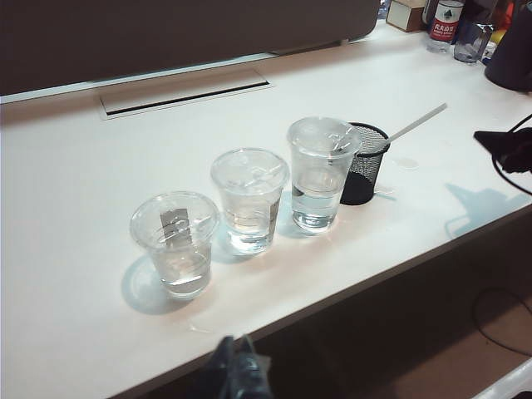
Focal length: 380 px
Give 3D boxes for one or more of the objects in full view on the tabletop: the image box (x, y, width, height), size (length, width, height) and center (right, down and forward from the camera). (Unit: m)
clear plastic cup: [130, 191, 89, 109]; [0.089, 0.079, 0.107]; [-0.102, 0.060, 0.455] m
clear plastic cup: [211, 148, 78, 106]; [0.088, 0.080, 0.127]; [-0.019, 0.012, 0.497] m

